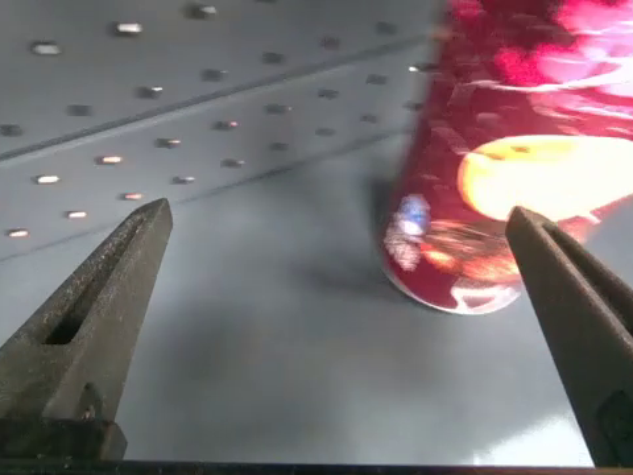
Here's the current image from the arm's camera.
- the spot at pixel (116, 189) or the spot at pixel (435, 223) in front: the spot at pixel (435, 223)
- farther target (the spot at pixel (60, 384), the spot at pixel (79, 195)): the spot at pixel (79, 195)
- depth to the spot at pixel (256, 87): 17.9 cm
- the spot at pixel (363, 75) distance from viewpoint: 19.9 cm
